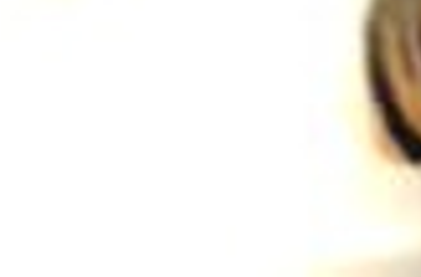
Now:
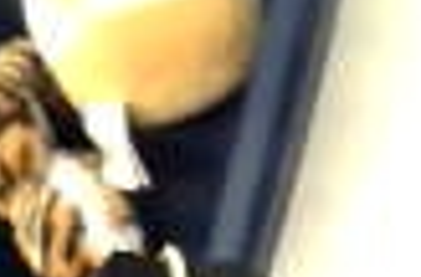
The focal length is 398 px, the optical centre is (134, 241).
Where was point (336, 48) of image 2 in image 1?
out of view
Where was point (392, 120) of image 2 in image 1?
out of view
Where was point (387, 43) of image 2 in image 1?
out of view
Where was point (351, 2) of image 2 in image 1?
out of view
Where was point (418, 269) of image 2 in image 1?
out of view
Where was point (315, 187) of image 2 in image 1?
out of view
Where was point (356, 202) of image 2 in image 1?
out of view
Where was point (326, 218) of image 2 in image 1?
out of view
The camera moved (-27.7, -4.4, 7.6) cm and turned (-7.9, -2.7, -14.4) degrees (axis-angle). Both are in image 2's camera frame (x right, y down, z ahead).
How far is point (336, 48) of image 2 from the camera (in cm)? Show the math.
Same point in image 1: out of view, so can't triangulate
Estimated depth ≈ 19.1 cm
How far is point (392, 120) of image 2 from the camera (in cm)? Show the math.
Same point in image 1: out of view, so can't triangulate
Estimated depth ≈ 18.1 cm
